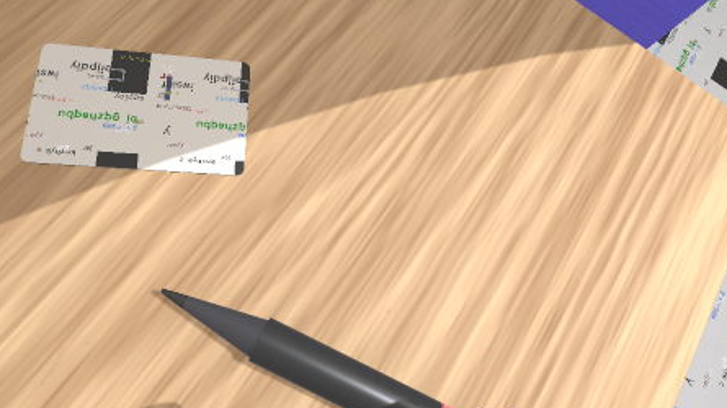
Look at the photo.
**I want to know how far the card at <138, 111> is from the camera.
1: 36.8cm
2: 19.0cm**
2

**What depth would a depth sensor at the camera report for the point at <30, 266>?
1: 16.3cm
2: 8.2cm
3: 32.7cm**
1

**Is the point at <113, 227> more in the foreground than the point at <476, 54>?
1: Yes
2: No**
1

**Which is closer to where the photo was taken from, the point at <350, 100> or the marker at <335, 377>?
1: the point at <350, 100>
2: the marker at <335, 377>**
2

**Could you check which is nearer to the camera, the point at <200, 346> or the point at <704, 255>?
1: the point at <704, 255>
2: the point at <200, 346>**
2

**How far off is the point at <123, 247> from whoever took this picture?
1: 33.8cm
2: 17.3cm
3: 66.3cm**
2

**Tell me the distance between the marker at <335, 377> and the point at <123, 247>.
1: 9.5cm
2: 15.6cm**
1

